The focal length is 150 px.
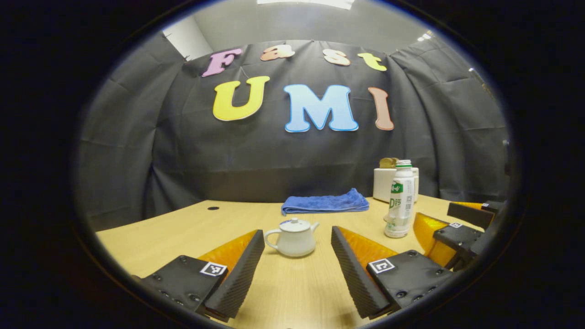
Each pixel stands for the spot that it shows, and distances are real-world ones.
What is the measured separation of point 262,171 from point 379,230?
0.555 metres

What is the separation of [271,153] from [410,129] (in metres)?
0.864

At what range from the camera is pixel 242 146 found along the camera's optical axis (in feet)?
2.237

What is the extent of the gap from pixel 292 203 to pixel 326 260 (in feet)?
1.190

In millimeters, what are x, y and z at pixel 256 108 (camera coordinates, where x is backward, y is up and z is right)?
(-690, 353, -193)

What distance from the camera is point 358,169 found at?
2.220 ft

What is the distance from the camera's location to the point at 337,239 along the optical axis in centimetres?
11.9

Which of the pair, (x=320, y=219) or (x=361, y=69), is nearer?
(x=320, y=219)

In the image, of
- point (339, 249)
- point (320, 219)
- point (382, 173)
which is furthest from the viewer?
point (382, 173)

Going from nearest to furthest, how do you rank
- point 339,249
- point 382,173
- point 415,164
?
point 339,249, point 382,173, point 415,164

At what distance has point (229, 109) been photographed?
690mm

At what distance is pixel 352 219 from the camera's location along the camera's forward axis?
0.425 metres

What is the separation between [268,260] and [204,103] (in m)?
0.934

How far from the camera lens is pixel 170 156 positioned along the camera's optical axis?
2.211 ft

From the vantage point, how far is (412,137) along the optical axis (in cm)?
66.9

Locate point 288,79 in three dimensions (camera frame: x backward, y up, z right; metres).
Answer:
(-0.700, 0.572, -0.028)

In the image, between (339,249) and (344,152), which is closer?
(339,249)

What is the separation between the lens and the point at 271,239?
318 mm

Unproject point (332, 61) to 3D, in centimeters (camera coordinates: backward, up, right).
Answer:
(-71.0, 81.0, 26.2)

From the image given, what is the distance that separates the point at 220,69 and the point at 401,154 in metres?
1.336

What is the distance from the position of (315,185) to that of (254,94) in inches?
25.10

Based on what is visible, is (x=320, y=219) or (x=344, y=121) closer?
(x=320, y=219)

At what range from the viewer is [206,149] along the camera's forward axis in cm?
68.0
